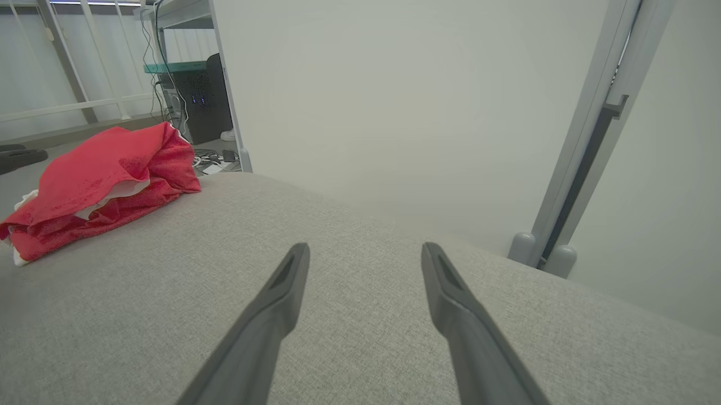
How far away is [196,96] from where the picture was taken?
1.848 meters

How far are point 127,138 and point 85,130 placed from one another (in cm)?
261.9

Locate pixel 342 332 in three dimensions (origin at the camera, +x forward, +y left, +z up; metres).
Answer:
(0.196, 0.012, -0.075)

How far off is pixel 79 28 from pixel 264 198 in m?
2.838

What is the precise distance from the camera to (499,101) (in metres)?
0.484

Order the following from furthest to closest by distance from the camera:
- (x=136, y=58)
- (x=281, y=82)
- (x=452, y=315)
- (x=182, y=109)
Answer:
(x=136, y=58)
(x=182, y=109)
(x=281, y=82)
(x=452, y=315)

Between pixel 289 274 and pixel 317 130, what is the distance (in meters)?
0.753

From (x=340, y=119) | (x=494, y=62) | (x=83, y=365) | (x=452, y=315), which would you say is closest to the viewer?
(x=452, y=315)

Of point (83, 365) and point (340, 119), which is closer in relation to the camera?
point (83, 365)

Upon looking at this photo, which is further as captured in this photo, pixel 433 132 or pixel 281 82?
pixel 281 82

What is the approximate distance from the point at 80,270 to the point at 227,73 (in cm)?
86.2

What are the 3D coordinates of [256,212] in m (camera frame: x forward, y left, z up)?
(0.362, 0.135, 0.017)

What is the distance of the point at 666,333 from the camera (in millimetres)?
208

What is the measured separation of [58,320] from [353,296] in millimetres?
232

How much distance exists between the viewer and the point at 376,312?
212mm

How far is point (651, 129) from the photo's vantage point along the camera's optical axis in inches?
14.90

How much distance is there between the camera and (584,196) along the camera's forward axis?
468 millimetres

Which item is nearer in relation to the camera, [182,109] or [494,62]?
[494,62]

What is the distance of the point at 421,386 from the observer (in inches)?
6.42

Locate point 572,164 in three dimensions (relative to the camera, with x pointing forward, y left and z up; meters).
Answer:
(0.461, -0.357, 0.103)

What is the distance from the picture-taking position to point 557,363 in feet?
0.585

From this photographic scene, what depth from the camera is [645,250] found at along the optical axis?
44.1 centimetres

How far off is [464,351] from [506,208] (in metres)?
0.563
